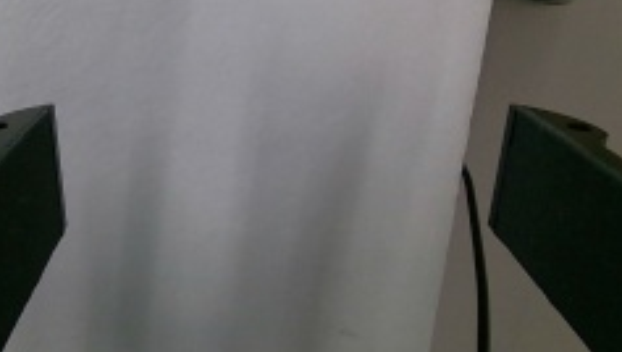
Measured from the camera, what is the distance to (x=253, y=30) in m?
0.14

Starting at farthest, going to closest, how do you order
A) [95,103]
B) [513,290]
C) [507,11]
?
[513,290] → [507,11] → [95,103]

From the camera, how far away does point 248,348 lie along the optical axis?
16.4 centimetres

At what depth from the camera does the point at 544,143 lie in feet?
0.32

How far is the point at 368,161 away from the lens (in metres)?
0.15

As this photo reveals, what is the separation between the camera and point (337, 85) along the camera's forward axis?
0.480ft

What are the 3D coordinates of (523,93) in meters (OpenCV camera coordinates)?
(0.282, -0.113, 0.809)

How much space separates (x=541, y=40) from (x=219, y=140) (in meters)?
0.74

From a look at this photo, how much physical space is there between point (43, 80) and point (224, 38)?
0.153ft

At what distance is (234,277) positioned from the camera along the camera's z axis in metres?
0.16

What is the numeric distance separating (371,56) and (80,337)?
0.360 ft

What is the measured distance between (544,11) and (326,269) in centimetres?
72.8

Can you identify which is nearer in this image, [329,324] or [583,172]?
[583,172]

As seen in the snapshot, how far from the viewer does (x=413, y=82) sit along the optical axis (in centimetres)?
15.0

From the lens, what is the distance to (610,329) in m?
0.09

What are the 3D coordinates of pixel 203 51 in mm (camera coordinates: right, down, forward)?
(-27, -31, 138)

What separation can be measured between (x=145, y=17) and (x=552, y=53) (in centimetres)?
76.6

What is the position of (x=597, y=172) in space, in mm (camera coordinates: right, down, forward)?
(40, -1, 87)

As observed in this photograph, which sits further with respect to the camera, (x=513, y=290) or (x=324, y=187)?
(x=513, y=290)

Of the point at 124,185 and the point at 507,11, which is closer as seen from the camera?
the point at 124,185

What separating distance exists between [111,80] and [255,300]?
0.235 feet

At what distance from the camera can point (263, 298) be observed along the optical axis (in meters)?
0.16

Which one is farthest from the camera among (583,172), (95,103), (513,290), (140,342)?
(513,290)
